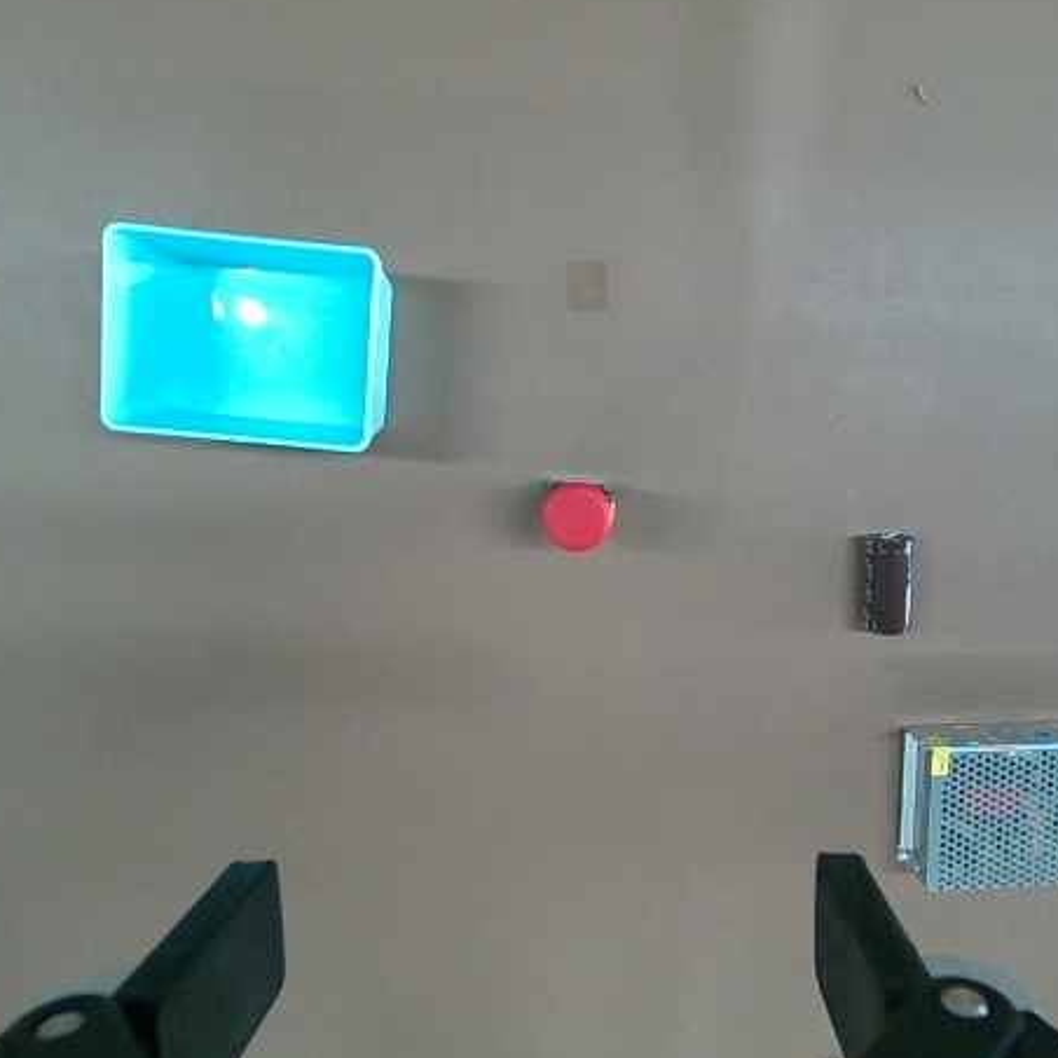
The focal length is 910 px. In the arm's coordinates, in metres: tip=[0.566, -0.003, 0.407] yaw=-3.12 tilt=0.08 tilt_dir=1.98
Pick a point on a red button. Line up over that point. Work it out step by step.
Red button: at (579, 513)
Where the gripper would land: (573, 546)
Offset right in the image ~ 0.004 m
Offset up in the image ~ 0.019 m
Image right, in the arm's axes = (cos(yaw), sin(yaw)) = (cos(-3.12), sin(-3.12)) = (-1.000, -0.022)
Image up, in the arm's axes = (-sin(yaw), cos(yaw)) = (0.022, -1.000)
Move = offset right * image right + offset up * image up = 0.004 * (-1.000, -0.022) + 0.019 * (0.022, -1.000) = (-0.004, -0.019) m
New position = tip + move = (0.566, -0.003) + (-0.004, -0.019) = (0.562, -0.022) m
Length of the move = sqrt((-0.004)**2 + (-0.019)**2) = 0.019 m
Lined up before moving (within 0.02 m)? 0.019 < 0.02, so yes
